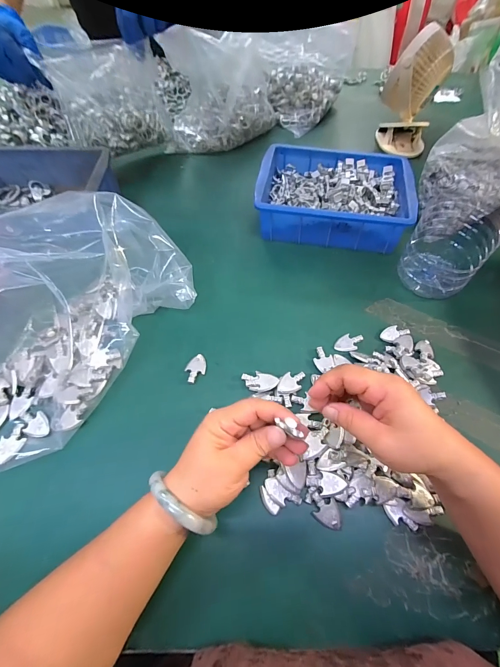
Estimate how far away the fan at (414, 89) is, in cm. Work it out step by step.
Edges: (436, 22), (390, 154)
Real size: about 27.9 cm
Apparent size = sqrt((436 - 390)^2 + (154 - 22)^2) = 140 px
Focal length: about 290 px
Depth = focal length * real size / apparent size = 290 * 27.9 / 140 = 57.8 cm
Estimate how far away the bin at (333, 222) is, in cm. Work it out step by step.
Edges: (254, 192), (418, 209)
Real size: about 27.9 cm
Apparent size = sqrt((418 - 254)^2 + (209 - 192)^2) = 165 px
Depth = focal length * real size / apparent size = 290 * 27.9 / 165 = 49.0 cm
